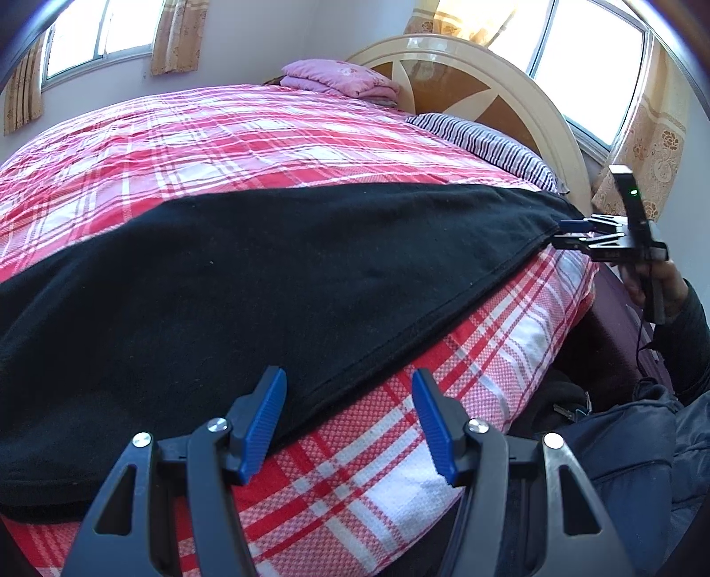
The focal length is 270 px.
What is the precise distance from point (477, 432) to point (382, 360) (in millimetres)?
71

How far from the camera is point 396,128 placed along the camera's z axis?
2.009ft

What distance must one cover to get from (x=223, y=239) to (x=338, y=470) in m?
0.138

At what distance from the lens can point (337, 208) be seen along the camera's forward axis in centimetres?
19.3

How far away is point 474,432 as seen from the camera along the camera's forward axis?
7.0cm

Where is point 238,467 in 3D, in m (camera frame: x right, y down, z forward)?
(-0.030, 0.045, 0.060)

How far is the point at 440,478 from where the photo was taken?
104 millimetres

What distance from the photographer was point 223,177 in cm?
21.7

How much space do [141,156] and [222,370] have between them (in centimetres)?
30.5

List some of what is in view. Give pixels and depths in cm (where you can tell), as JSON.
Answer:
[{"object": "pants", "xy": [249, 275], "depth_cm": 14.0}, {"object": "folded pink blanket", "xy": [342, 82], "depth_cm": 86.2}, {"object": "headboard", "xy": [545, 111]}, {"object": "bed", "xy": [266, 147], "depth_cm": 29.0}, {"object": "striped pillow", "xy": [487, 142], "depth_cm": 66.3}]

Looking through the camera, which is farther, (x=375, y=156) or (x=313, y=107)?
(x=313, y=107)

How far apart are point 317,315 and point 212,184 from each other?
16.7 cm

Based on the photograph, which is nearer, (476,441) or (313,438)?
(476,441)

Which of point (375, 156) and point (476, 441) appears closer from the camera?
point (476, 441)

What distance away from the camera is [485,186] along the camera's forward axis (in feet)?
1.052

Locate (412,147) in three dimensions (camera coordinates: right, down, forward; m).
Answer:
(0.141, -0.332, 0.499)

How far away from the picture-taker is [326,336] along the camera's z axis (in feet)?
0.439

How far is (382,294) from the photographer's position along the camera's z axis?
16.0 centimetres
